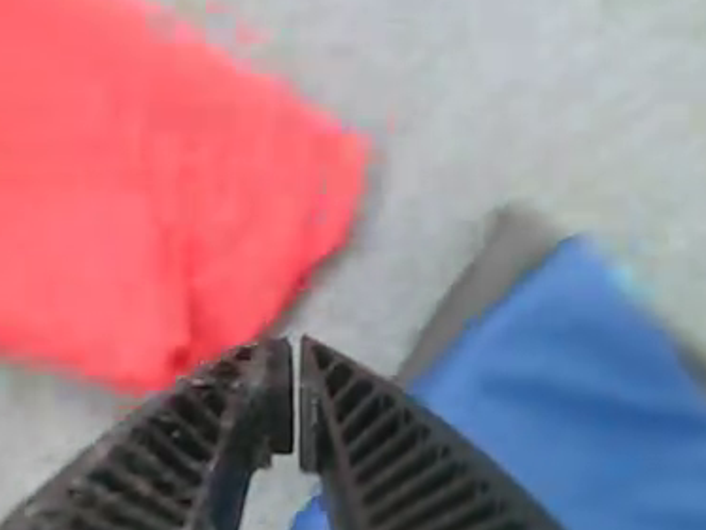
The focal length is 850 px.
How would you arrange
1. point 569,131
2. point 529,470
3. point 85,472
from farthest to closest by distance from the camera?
point 569,131
point 529,470
point 85,472

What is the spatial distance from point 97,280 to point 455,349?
12.6 cm

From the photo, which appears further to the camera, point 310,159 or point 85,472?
point 310,159

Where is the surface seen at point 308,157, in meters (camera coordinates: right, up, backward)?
(-0.016, 0.040, -0.316)

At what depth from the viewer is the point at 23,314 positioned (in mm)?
290

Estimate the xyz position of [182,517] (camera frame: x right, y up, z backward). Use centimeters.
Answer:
(-1.9, -2.8, -9.5)

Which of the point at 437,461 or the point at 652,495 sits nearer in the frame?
the point at 437,461

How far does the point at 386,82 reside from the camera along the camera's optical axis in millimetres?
326

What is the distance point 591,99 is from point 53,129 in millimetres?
210

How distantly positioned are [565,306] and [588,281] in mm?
13

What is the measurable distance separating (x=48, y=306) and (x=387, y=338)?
12.3cm

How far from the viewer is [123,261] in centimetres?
29.9

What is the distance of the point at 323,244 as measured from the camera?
1.022 ft

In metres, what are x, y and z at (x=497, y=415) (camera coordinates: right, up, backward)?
(0.048, -0.050, -0.288)

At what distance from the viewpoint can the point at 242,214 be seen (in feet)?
1.019

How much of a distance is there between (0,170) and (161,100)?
0.059 metres

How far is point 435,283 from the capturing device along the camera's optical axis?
13.09 inches

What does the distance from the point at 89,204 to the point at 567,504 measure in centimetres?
19.3

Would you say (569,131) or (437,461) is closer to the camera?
(437,461)

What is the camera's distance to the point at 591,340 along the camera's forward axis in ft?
0.987

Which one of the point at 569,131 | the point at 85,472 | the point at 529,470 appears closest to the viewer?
the point at 85,472

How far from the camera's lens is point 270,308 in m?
0.312

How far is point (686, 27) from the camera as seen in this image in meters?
0.365
